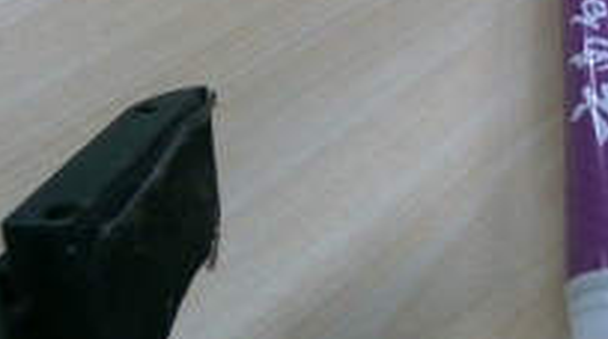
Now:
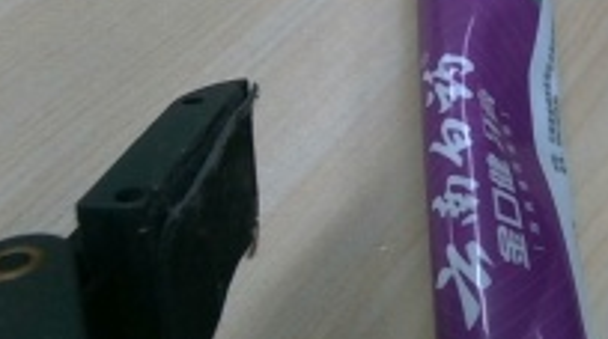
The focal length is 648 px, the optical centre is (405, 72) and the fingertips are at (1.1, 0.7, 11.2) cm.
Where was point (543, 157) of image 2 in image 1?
out of view
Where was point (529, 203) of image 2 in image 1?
out of view
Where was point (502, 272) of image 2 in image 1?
out of view
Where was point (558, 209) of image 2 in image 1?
out of view
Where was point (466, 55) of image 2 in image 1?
out of view
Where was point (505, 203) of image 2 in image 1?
out of view
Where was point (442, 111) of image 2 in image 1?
out of view
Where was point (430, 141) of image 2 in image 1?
[570, 16]
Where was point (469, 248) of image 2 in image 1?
[603, 88]
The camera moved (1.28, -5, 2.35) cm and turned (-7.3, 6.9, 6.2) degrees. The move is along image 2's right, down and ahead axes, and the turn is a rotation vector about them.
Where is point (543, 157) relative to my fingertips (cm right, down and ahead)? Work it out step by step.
Match in image 1: out of view, so can't triangulate
Estimated depth ≈ 13.9 cm
Right of the camera = (x − centre x) × depth ÷ focal length = (543 − 405) × 13.9 ÷ 648 = 3.0 cm
Down from the camera = (y − centre y) × depth ÷ focal length = (157 − 72) × 13.9 ÷ 648 = 1.8 cm
Offset = (right, down, depth) − fingertips = (3.0, 1.8, 13.9) − (1.1, 0.7, 11.2) = (1.9, 1.1, 2.7) cm
Would the fingertips close on that exact spot? no
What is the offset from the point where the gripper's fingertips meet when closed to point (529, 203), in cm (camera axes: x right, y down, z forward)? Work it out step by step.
Match in image 1: out of view, so can't triangulate
Estimated depth ≈ 12.5 cm
Right of the camera = (x − centre x) × depth ÷ focal length = (529 − 405) × 12.5 ÷ 648 = 2.4 cm
Down from the camera = (y − centre y) × depth ÷ focal length = (203 − 72) × 12.5 ÷ 648 = 2.5 cm
Offset = (right, down, depth) − fingertips = (2.4, 2.5, 12.5) − (1.1, 0.7, 11.2) = (1.3, 1.8, 1.3) cm
Would the fingertips close on that exact spot? no
